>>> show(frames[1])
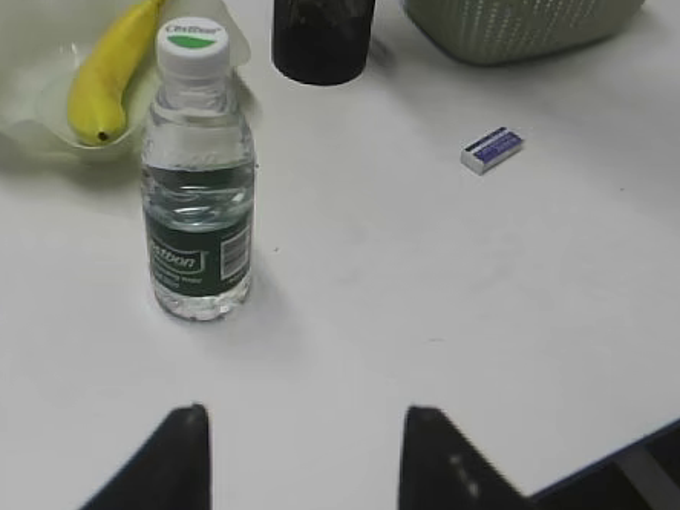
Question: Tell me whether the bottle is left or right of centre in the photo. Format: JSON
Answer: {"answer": "left"}

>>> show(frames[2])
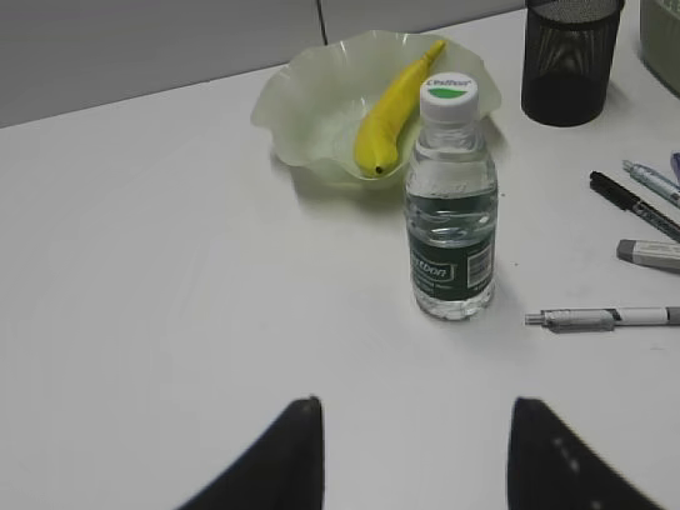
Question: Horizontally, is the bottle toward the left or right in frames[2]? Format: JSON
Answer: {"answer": "right"}

